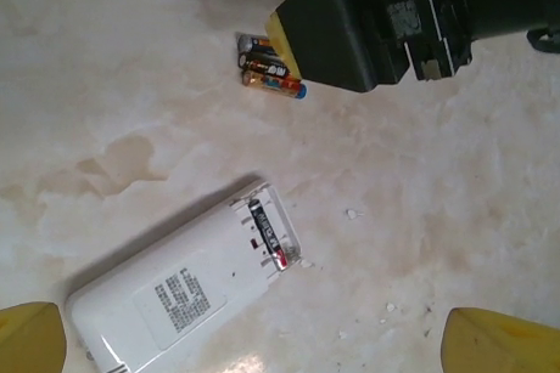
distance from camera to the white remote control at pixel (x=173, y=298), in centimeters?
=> around 22.8 centimeters
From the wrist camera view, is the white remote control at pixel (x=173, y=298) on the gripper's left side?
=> yes
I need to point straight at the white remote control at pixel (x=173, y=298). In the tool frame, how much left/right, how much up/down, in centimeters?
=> left by 3.8 centimeters / down by 9.0 centimeters
